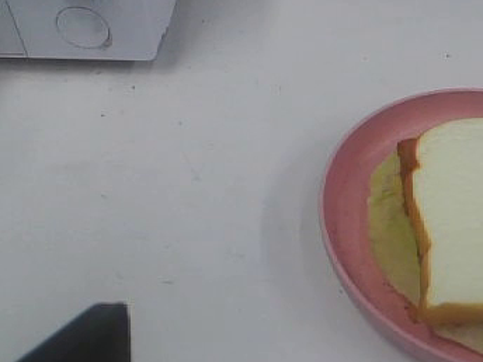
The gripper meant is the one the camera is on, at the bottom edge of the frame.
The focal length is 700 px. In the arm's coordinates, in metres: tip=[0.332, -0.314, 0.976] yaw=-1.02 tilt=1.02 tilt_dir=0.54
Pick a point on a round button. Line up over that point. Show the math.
Round button: pixel (82, 27)
Going straight down, the gripper lands: below the picture
Error right in the picture ≈ -0.166 m
Error up in the picture ≈ 0.332 m
Picture right, in the arm's axes = (cos(yaw), sin(yaw)) = (cos(-1.02), sin(-1.02)) = (0.523, -0.852)
Picture up, in the arm's axes = (-sin(yaw), cos(yaw)) = (0.852, 0.523)
Move = error right × picture right + error up × picture up = -0.166 × (0.523, -0.852) + 0.332 × (0.852, 0.523) = (0.196, 0.315) m
New position = tip + move = (0.332, -0.314) + (0.196, 0.315) = (0.528, 0.001) m
Distance to move = √(0.196² + 0.315²) = 0.371 m
Already lined up (within 0.02 m)? 0.371 ≥ 0.02, so no
